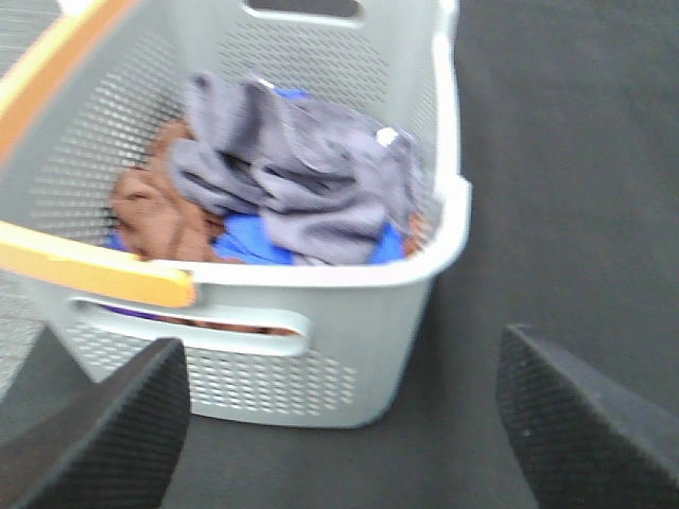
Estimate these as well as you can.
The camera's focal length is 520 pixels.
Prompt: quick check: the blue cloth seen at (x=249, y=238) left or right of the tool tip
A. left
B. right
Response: A.

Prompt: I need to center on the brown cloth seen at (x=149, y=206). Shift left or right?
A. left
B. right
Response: A.

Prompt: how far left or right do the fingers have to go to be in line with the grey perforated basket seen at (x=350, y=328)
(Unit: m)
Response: 0.008 m to the right

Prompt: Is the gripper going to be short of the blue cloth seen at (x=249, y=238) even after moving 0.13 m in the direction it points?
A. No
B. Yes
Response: B.

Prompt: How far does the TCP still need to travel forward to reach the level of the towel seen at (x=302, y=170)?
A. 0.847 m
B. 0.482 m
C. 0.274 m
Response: C.

